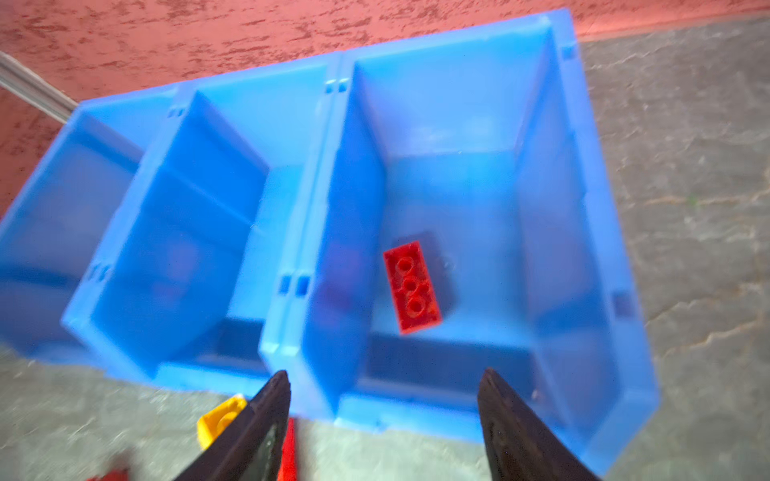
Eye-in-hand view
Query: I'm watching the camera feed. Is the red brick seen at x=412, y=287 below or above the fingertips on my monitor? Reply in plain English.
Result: In the photo, the red brick seen at x=412, y=287 is above the fingertips.
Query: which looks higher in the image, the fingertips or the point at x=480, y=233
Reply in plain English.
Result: The point at x=480, y=233 is higher in the image.
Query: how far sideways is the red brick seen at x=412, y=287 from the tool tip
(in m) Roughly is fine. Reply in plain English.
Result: Seen from the wrist camera, the red brick seen at x=412, y=287 is offset from the fingertips by 0.03 m to the right.
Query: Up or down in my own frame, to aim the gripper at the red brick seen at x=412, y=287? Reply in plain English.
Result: To aim directly at the red brick seen at x=412, y=287, the end effector must shift, in its own frame, down.
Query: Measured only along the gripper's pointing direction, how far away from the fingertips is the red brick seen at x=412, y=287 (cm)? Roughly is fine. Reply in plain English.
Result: The approach-axis offset between the TCP and the red brick seen at x=412, y=287 is 11 cm.
